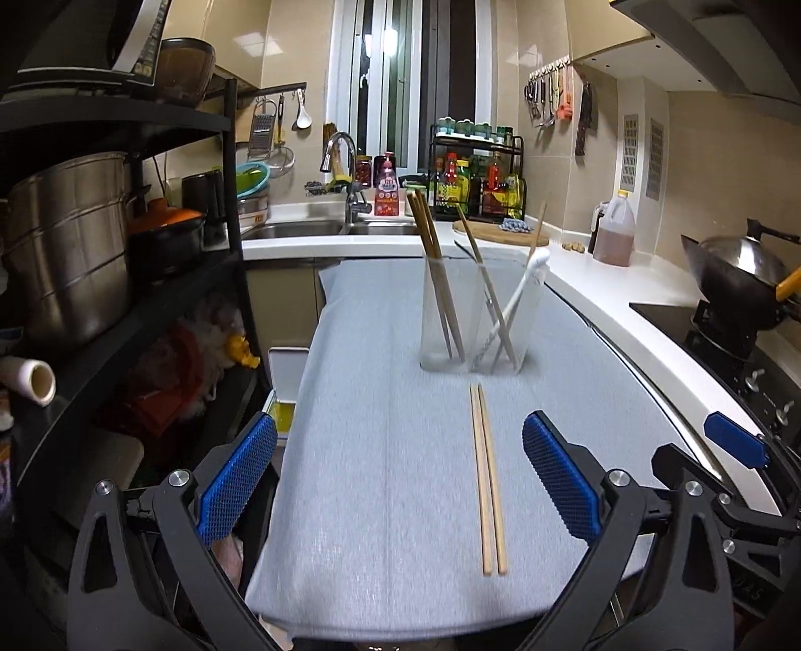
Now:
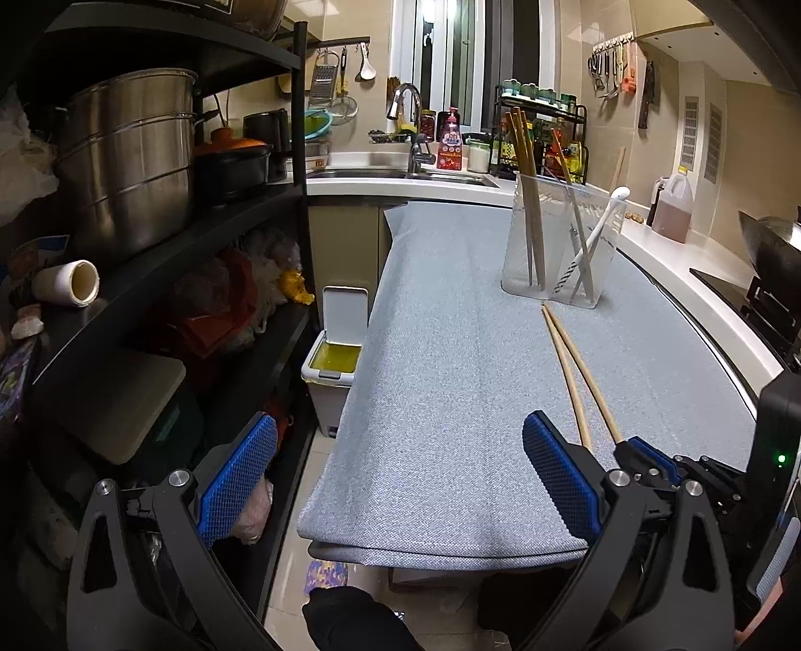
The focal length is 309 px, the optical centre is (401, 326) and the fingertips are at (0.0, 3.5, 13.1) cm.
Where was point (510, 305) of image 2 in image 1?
[426, 386]
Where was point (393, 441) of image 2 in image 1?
[307, 540]
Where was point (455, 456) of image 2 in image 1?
[359, 551]
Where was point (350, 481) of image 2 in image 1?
[278, 570]
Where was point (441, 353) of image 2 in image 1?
[352, 453]
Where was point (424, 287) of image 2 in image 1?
[342, 375]
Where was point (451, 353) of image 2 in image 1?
[361, 451]
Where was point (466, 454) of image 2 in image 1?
[369, 549]
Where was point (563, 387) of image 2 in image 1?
[472, 476]
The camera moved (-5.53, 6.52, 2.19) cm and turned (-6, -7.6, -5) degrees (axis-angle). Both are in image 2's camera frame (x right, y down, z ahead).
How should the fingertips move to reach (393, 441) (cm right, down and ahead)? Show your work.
In image 1: (307, 540)
Lens distortion: too large to triangulate
Depth ≈ 19.7 cm
Right of the camera ≈ -0.5 cm
Down from the camera ≈ 7.7 cm
Offset = (right, down, depth) − fingertips = (-0.5, 7.7, 19.7) − (0.0, 3.5, 13.1) = (-0.5, 4.2, 6.6) cm
Between the fingers? no
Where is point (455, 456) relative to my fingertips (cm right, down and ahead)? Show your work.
In image 1: (359, 551)
Lens distortion: too large to triangulate
Depth ≈ 18.8 cm
Right of the camera ≈ 3.6 cm
Down from the camera ≈ 8.6 cm
Offset = (right, down, depth) − fingertips = (3.6, 8.6, 18.8) − (0.0, 3.5, 13.1) = (3.6, 5.1, 5.7) cm
Between the fingers? no
